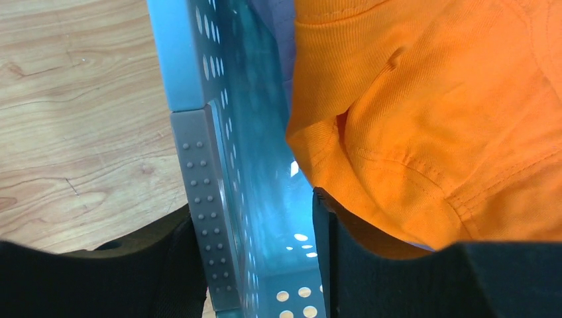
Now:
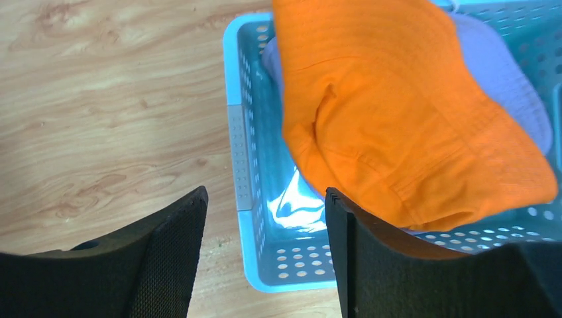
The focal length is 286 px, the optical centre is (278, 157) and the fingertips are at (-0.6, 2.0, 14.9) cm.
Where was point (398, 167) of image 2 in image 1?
[470, 176]
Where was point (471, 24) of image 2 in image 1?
out of view
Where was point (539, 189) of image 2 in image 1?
out of view
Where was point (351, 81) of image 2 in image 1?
[433, 37]
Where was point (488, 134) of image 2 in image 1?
out of view
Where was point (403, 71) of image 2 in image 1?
[536, 11]
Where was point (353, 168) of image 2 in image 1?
[398, 180]
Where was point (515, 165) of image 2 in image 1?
out of view
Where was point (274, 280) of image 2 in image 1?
out of view
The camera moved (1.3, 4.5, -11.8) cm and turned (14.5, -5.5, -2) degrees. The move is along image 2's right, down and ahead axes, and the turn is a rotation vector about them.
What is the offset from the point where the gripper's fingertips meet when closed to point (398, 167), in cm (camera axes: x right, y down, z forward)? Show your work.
In image 1: (470, 176)
Lens distortion: small
Corrected for the turn = (470, 176) rotated by (-14.5, 5.5, 2) degrees = (523, 264)
Disparity in x = 523 − 398 = 125 px
Pixels from centre = 523 − 278 = 245 px
Depth = (focal length × move right − pixels from centre × move ahead) ÷ disparity = (286 × 1.3 − 245 × (-11.8)) ÷ 125 = (371.8 − (-2891)) ÷ 125 = 3262.8 ÷ 125 = 26.1 cm
Right of the camera = (x − centre x) × depth ÷ focal length = (398 − 278) × 26.1 ÷ 286 = 11.0 cm
Down from the camera = (y − centre y) × depth ÷ focal length = (167 − 157) × 26.1 ÷ 286 = 0.9 cm
Offset = (right, down, depth) − fingertips = (11.0, 0.9, 26.1) − (-0.6, 2.0, 14.9) = (11.6, -1.1, 11.2) cm
Between the fingers? no
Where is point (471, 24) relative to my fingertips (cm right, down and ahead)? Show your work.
In image 1: out of view, so can't triangulate
Depth ≈ 23.2 cm
Right of the camera ≈ 15.9 cm
Down from the camera ≈ -10.9 cm
Offset = (right, down, depth) − fingertips = (15.9, -10.9, 23.2) − (-0.6, 2.0, 14.9) = (16.5, -12.9, 8.3) cm
Between the fingers? no
